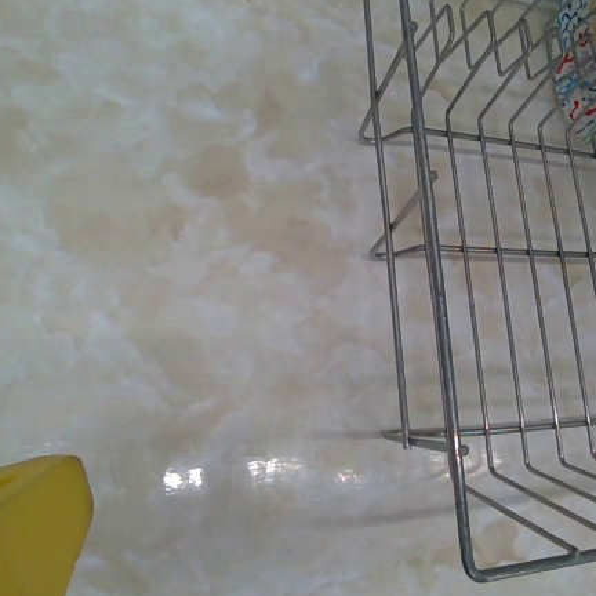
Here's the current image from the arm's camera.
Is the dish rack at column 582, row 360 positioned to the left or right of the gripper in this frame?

right

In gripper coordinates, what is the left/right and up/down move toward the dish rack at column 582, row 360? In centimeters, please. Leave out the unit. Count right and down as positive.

15.8, 14.0

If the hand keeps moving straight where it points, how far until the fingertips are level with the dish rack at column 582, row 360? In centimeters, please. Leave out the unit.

25.2

